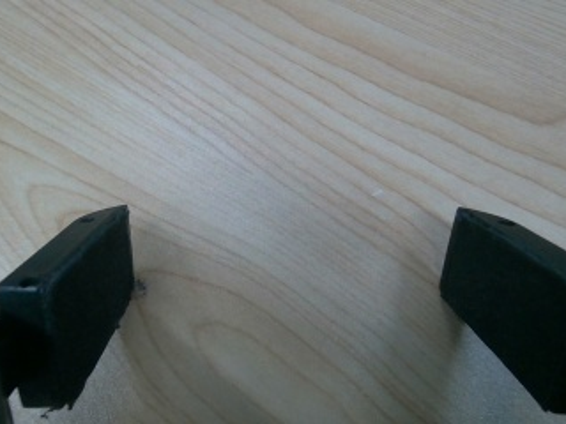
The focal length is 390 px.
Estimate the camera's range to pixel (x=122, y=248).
8.2 centimeters.

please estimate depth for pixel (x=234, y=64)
It's about 13.9 centimeters away.

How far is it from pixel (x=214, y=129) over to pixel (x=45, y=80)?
Best guess: 6.6 centimeters.

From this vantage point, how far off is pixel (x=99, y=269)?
7.2 centimeters from the camera.

